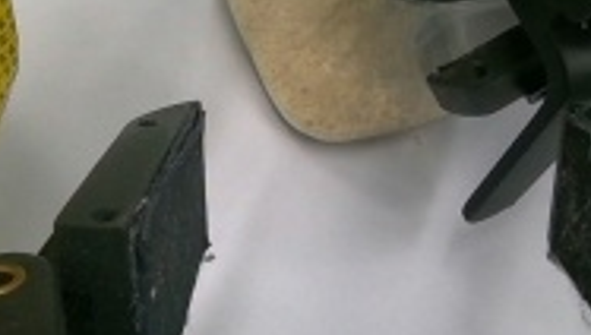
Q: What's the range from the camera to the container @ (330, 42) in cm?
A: About 17.0 centimetres from the camera.
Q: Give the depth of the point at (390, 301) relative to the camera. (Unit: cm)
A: It's about 17.4 centimetres away.
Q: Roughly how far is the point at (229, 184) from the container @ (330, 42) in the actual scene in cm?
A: The distance is about 4.4 centimetres.
